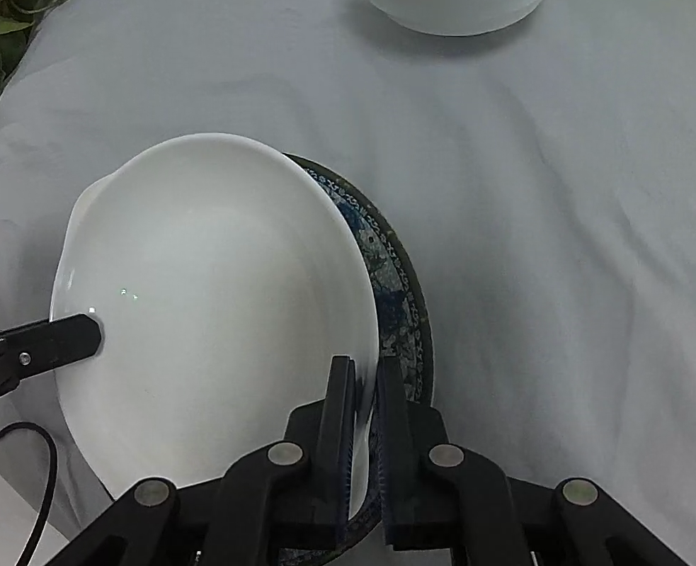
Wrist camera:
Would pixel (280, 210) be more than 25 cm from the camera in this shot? No.
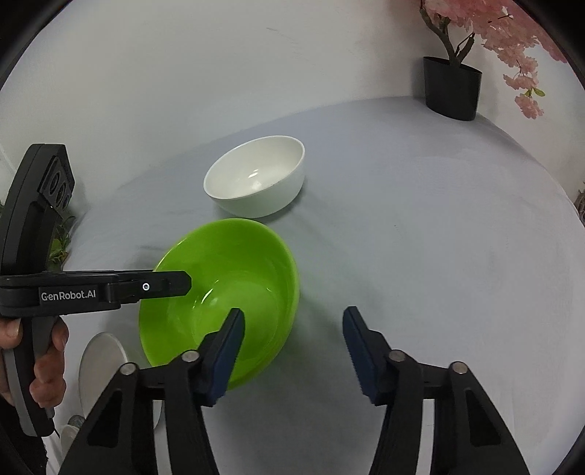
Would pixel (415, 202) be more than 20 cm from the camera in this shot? Yes.
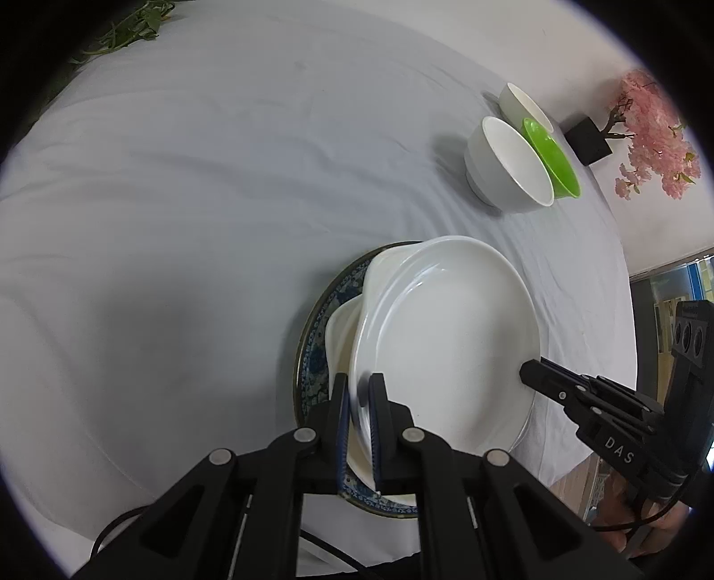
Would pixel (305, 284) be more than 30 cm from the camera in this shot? No.
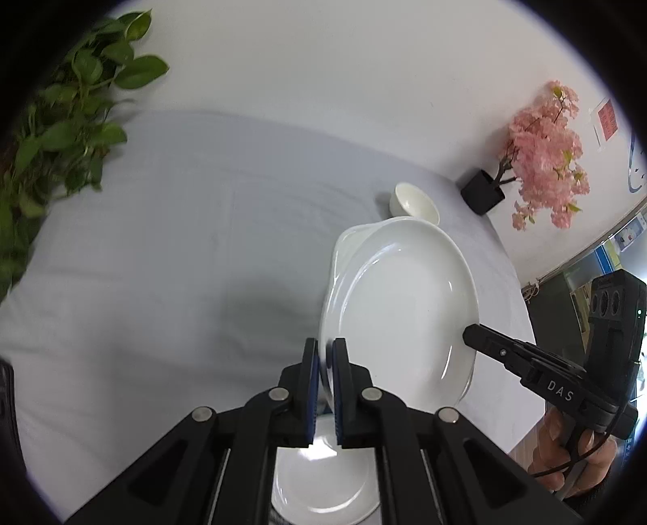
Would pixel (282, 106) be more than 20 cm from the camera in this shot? Yes.
